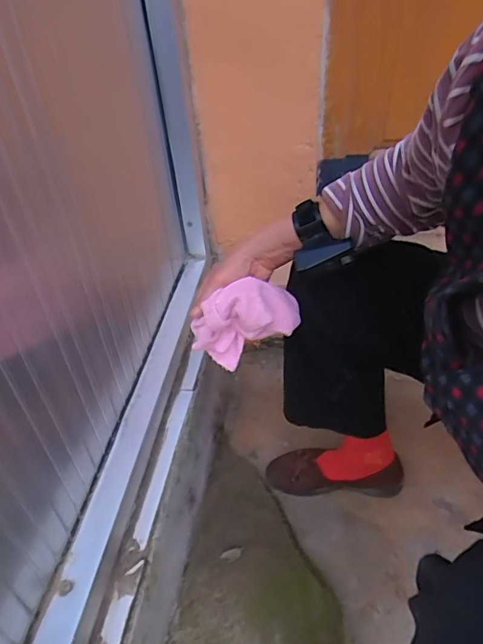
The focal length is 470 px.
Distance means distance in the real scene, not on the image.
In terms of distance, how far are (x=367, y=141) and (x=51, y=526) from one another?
92.2 centimetres

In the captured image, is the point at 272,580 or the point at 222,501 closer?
the point at 272,580

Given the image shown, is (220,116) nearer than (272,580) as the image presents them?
No

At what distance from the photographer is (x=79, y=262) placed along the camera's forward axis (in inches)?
43.33

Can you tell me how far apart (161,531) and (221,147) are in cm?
70.8

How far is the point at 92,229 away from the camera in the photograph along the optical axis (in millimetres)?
1118

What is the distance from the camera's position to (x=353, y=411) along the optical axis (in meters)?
0.725

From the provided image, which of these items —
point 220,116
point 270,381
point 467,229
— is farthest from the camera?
point 270,381

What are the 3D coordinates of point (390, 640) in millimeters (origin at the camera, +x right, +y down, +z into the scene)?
(218, 466, 690)

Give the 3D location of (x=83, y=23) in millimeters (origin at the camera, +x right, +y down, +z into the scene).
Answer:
(-255, -482, 762)

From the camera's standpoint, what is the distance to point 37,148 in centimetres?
91.8

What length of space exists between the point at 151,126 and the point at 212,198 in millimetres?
227

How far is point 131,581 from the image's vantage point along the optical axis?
1.837ft

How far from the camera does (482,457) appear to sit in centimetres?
28.8

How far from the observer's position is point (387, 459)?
31.70 inches

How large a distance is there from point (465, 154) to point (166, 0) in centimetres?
71.7

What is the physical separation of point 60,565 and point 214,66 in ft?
2.705

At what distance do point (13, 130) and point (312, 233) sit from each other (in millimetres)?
623

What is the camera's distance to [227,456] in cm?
92.6

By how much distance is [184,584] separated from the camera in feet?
2.309

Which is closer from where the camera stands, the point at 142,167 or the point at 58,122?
the point at 58,122

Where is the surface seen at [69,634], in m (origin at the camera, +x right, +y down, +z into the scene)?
(-0.174, 0.316, 0.477)

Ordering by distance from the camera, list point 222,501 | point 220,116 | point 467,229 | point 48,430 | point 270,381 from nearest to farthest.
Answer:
1. point 467,229
2. point 48,430
3. point 222,501
4. point 220,116
5. point 270,381
